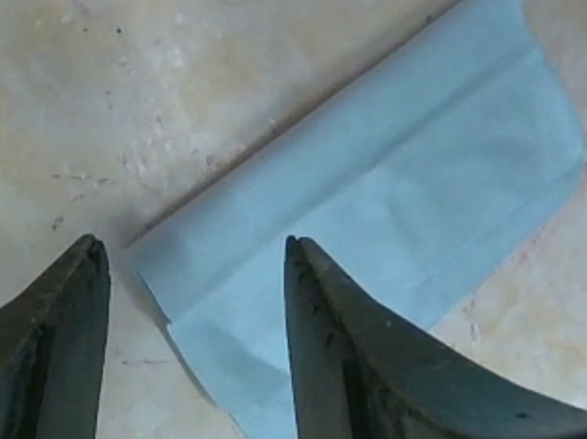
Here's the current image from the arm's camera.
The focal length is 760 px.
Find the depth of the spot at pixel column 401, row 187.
It's about 22 centimetres away.

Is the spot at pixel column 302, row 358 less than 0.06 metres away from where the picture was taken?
no

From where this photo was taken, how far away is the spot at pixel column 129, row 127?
About 18 centimetres.

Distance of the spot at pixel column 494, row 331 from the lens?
About 24 centimetres.

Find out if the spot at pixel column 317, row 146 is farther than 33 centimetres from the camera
no

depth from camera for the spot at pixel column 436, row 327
Roughly 23 centimetres from the viewpoint.

